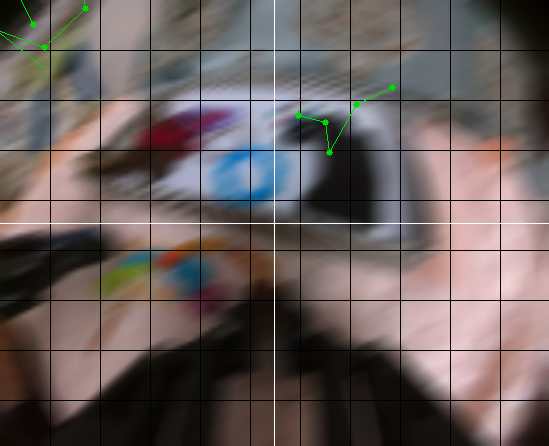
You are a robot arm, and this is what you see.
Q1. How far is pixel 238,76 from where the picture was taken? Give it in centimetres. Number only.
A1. 23.9

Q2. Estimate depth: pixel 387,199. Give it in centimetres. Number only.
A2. 15.0

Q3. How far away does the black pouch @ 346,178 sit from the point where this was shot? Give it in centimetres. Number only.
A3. 12.6

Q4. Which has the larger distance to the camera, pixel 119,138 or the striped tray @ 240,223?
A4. pixel 119,138

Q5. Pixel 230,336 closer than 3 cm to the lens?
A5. No.

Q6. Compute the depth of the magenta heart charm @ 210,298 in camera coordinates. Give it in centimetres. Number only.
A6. 11.7

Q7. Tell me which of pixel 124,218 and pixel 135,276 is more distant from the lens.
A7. pixel 124,218

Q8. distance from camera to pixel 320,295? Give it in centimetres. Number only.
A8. 11.7

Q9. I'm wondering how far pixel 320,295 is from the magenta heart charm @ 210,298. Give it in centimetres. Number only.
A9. 6.5

